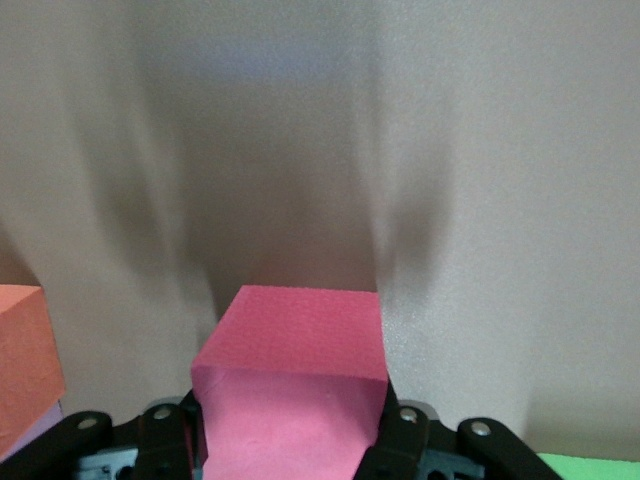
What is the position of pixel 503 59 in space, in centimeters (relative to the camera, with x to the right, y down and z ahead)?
(6.4, -6.6, 13.7)

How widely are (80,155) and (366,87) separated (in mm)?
117

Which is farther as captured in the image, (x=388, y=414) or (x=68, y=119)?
(x=68, y=119)

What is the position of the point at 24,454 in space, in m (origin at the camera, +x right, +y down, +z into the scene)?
(-0.073, 0.051, 0.094)

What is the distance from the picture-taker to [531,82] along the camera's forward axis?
139mm

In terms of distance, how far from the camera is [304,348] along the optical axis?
12.4cm

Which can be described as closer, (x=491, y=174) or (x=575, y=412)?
(x=491, y=174)

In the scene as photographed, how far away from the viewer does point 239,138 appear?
0.150 m

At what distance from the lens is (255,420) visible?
0.117 metres

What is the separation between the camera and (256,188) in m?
0.157

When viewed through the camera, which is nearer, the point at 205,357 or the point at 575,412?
the point at 205,357

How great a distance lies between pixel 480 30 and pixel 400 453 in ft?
0.448

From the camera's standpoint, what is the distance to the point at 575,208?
153mm

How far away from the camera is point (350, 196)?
0.511 feet

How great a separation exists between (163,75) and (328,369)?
0.398 ft

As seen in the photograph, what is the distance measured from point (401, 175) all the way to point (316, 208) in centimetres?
3.6

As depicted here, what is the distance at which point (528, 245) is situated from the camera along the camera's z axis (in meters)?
0.159
